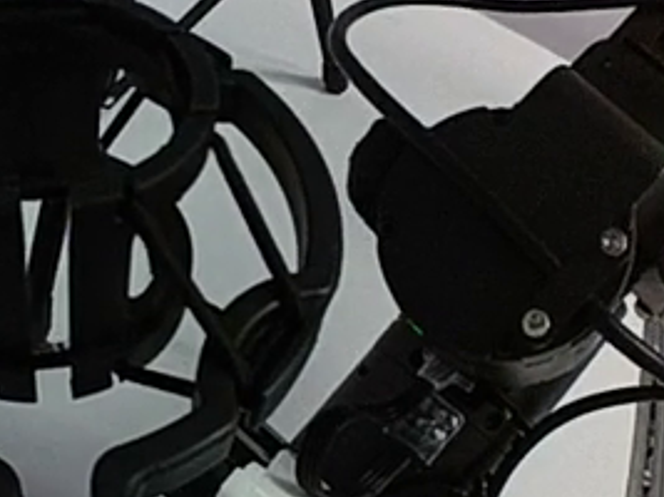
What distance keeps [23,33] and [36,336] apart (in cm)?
5.1

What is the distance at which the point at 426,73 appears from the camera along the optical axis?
0.65 m

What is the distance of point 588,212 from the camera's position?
174 millimetres

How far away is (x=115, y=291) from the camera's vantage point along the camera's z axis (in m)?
0.12

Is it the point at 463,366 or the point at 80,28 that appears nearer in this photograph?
the point at 80,28

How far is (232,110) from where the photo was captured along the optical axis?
0.14 m

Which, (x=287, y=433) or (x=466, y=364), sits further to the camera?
(x=287, y=433)

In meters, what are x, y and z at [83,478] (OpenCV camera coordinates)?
(-0.100, 0.095, 0.328)

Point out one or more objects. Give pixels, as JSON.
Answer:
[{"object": "ring", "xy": [36, 234]}]

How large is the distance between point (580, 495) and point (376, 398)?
233mm

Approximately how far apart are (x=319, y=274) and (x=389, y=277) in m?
0.05

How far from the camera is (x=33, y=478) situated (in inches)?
12.56

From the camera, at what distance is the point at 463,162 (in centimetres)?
18.3

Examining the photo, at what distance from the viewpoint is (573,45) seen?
799mm

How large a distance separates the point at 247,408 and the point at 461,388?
120 mm

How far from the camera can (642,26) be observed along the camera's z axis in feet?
0.82

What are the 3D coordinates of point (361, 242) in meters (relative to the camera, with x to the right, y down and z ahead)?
(0.017, -0.004, 0.490)
